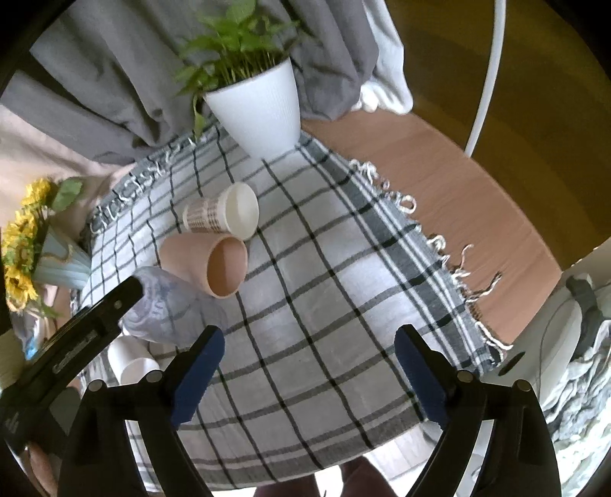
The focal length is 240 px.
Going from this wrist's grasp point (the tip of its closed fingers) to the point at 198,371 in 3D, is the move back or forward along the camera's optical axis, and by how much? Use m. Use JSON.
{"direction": "back", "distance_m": 0.051}

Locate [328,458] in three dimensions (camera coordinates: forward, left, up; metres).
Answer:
(0.189, -0.022, -0.211)

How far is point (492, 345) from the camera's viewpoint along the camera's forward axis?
0.19 meters

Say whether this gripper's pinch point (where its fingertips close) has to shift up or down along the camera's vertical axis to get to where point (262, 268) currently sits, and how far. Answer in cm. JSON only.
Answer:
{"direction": "up", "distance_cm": 3.0}

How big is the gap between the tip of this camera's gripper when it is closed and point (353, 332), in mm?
126

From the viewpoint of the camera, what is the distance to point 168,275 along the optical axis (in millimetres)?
199

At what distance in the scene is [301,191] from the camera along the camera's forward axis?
0.33 meters

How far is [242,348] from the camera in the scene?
257 mm

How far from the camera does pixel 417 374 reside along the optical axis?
3.10 inches

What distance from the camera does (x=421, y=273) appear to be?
0.25m

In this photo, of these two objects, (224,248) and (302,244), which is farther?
(302,244)

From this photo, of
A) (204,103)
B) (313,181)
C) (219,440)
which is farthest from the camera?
(204,103)

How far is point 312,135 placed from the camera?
0.38 m

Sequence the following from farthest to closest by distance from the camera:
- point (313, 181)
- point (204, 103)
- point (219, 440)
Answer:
point (204, 103), point (313, 181), point (219, 440)

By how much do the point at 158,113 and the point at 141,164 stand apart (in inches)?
5.47

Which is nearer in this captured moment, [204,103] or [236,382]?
[236,382]

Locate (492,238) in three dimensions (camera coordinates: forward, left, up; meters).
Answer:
(0.245, -0.247, 0.032)

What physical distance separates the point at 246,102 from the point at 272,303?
266 mm

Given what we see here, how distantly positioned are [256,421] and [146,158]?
1.818ft

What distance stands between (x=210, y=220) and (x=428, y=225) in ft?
0.89

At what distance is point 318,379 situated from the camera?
0.747ft

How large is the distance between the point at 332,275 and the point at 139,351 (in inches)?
10.84

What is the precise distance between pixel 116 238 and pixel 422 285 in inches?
23.18

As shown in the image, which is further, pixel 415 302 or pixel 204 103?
pixel 204 103

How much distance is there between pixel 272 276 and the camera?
285mm

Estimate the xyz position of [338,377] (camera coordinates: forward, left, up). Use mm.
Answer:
(224, -31, -120)

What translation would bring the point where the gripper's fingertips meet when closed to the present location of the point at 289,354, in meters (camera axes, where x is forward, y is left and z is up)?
(0.115, 0.022, -0.065)
